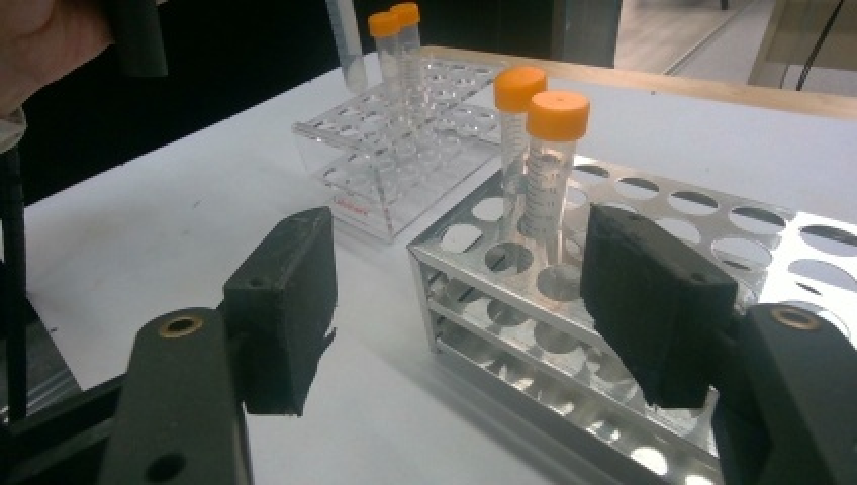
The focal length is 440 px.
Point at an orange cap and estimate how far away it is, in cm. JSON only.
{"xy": [558, 114], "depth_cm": 14.6}
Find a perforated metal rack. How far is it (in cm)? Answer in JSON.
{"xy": [566, 364], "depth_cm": 16.9}
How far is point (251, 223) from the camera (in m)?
0.347
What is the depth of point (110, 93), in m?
0.754
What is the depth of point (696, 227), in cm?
17.3
